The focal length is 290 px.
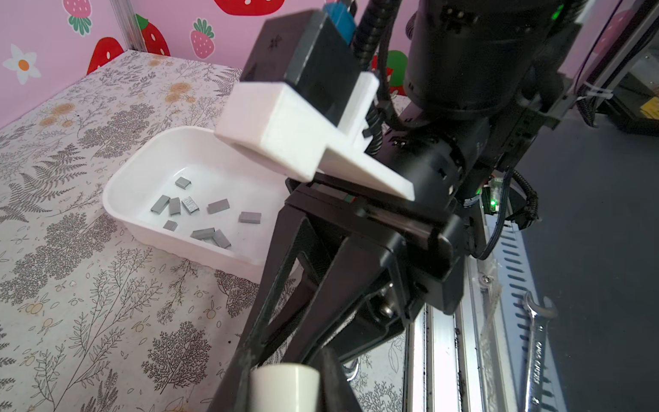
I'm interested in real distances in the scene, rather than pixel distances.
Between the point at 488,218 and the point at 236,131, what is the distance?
0.413 m

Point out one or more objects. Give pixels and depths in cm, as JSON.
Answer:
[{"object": "staples", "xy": [193, 208], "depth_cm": 36.5}]

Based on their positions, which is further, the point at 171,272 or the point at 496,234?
the point at 496,234

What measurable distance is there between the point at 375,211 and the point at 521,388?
0.263 meters

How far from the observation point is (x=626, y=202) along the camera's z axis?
474mm

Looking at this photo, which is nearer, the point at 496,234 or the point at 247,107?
the point at 247,107

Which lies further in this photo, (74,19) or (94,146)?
(74,19)

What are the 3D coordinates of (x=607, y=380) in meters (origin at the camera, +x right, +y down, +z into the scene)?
(0.254, 0.150, 0.314)

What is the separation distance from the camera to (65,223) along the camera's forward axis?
0.332 m

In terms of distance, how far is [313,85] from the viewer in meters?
0.091

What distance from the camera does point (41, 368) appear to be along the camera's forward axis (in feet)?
0.777

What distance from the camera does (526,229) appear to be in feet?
1.373

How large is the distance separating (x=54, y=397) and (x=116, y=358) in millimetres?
53

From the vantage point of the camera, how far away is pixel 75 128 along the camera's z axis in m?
0.448

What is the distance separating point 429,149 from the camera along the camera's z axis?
17.3cm

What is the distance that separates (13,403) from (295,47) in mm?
367

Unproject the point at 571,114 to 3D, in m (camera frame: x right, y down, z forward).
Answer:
(0.446, -0.162, 0.613)

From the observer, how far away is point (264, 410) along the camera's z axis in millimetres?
72
